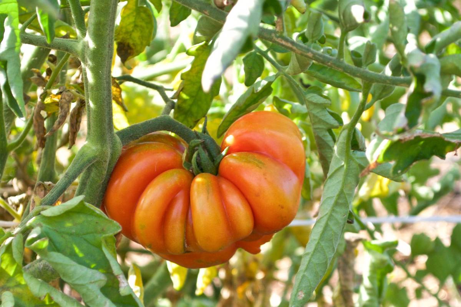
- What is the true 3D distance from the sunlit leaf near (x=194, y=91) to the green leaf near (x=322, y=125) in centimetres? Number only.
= 8.5
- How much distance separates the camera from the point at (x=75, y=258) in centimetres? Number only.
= 40.7
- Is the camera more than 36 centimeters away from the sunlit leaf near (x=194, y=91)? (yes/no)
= Yes
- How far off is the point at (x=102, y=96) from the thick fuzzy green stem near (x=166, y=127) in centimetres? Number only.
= 6.6
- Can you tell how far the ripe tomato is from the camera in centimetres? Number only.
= 46.0
